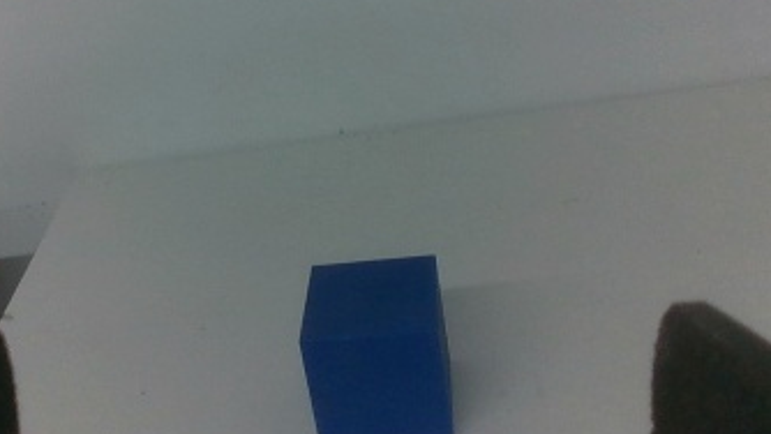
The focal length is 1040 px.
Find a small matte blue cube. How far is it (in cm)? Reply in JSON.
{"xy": [375, 342], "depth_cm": 37.1}
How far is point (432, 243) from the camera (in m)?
0.52
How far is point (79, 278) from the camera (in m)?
0.55
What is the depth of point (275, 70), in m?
0.63
